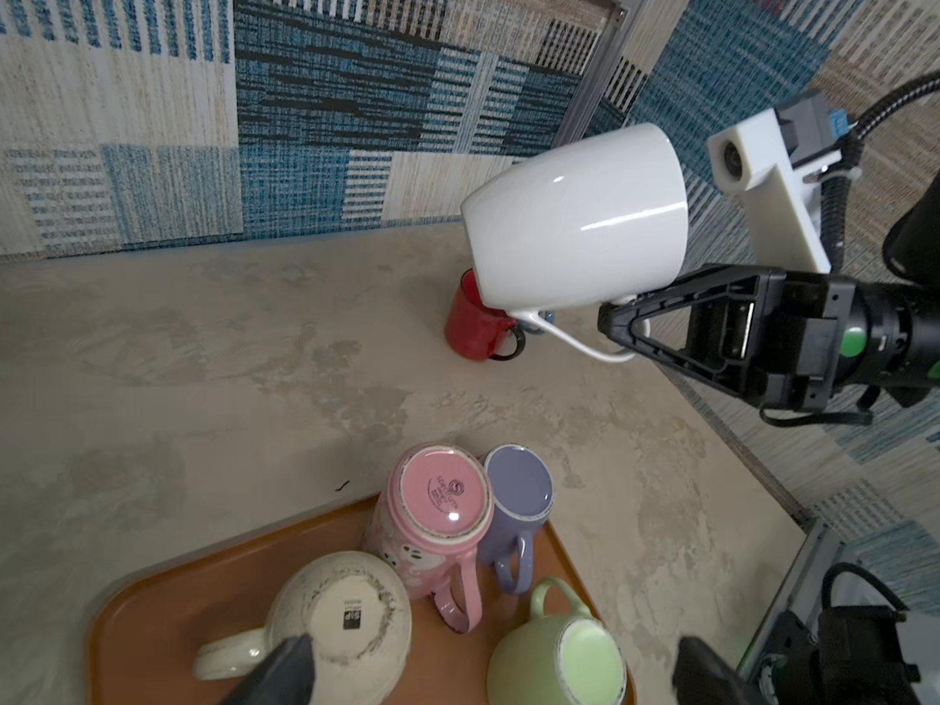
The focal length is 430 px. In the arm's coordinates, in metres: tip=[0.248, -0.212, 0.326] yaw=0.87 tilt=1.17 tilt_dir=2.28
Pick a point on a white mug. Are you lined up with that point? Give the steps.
White mug: at (577, 225)
Going straight down, the gripper lands at: (357, 702)
Offset right in the picture ≈ 0.043 m
Offset up in the picture ≈ 0.158 m
Picture right, in the arm's axes = (cos(yaw), sin(yaw)) = (cos(0.87), sin(0.87)) = (0.645, 0.764)
Picture up, in the arm's axes = (-sin(yaw), cos(yaw)) = (-0.764, 0.645)
Move = offset right × picture right + offset up × picture up = 0.043 × (0.645, 0.764) + 0.158 × (-0.764, 0.645) = (-0.093, 0.135) m
Target = tip + move = (0.248, -0.212) + (-0.093, 0.135) = (0.155, -0.077) m
Length of the move = √((-0.093)² + 0.135²) = 0.164 m
Lined up (within 0.02 m)? 0.164 ≥ 0.02, so no
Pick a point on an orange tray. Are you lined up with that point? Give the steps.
Orange tray: at (206, 599)
Going straight down, the gripper lands at: (357, 702)
Offset right in the picture ≈ -0.115 m
Offset up in the picture ≈ 0.064 m
Picture right, in the arm's axes = (cos(yaw), sin(yaw)) = (cos(0.87), sin(0.87)) = (0.645, 0.764)
Picture up, in the arm's axes = (-sin(yaw), cos(yaw)) = (-0.764, 0.645)
Move = offset right × picture right + offset up × picture up = -0.115 × (0.645, 0.764) + 0.064 × (-0.764, 0.645) = (-0.123, -0.047) m
Target = tip + move = (0.248, -0.212) + (-0.123, -0.047) = (0.125, -0.259) m
Length of the move = √((-0.123)² + (-0.047)²) = 0.132 m
Lined up (within 0.02 m)? 0.132 ≥ 0.02, so no
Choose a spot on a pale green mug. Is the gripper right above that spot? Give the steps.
Pale green mug: at (555, 667)
Going straight down, the gripper lands at: (357, 702)
Offset right in the picture ≈ 0.128 m
Offset up in the picture ≈ 0.019 m
Picture right, in the arm's axes = (cos(yaw), sin(yaw)) = (cos(0.87), sin(0.87)) = (0.645, 0.764)
Picture up, in the arm's axes = (-sin(yaw), cos(yaw)) = (-0.764, 0.645)
Move = offset right × picture right + offset up × picture up = 0.128 × (0.645, 0.764) + 0.019 × (-0.764, 0.645) = (0.068, 0.110) m
Target = tip + move = (0.248, -0.212) + (0.068, 0.110) = (0.316, -0.102) m
Length of the move = √(0.068² + 0.110²) = 0.129 m
Lined up (within 0.02 m)? 0.129 ≥ 0.02, so no
